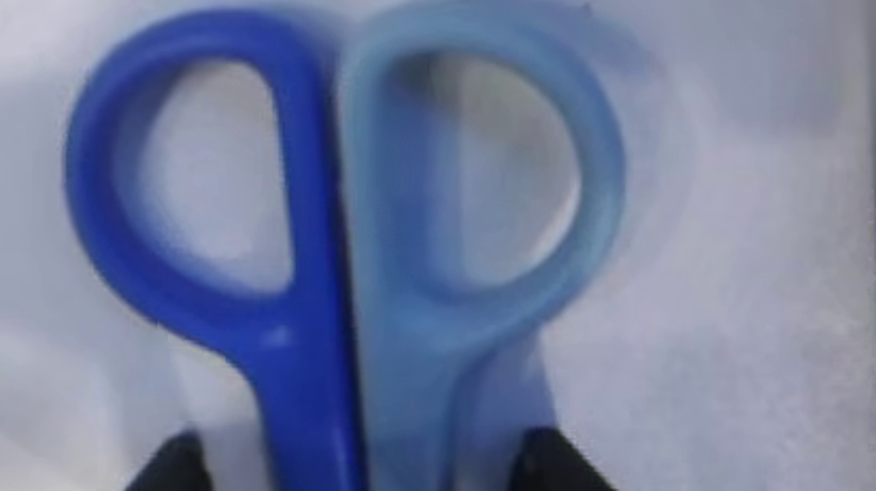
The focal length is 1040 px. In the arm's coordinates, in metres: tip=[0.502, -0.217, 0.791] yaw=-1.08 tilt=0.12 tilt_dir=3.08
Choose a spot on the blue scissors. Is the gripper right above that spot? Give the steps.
Blue scissors: at (354, 358)
Where the gripper would land: (356, 462)
Offset right in the picture ≈ 0.000 m
Offset up in the picture ≈ 0.018 m
Picture right, in the arm's axes = (cos(yaw), sin(yaw)) = (cos(-1.08), sin(-1.08)) = (0.471, -0.882)
Picture up, in the arm's axes = (-sin(yaw), cos(yaw)) = (0.882, 0.471)
Move = offset right × picture right + offset up × picture up = 0.000 × (0.471, -0.882) + 0.018 × (0.882, 0.471) = (0.016, 0.008) m
Target = tip + move = (0.502, -0.217) + (0.016, 0.008) = (0.518, -0.209) m
Distance to move = √(0.016² + 0.008²) = 0.018 m
Lined up (within 0.02 m)? 0.018 < 0.02, so yes
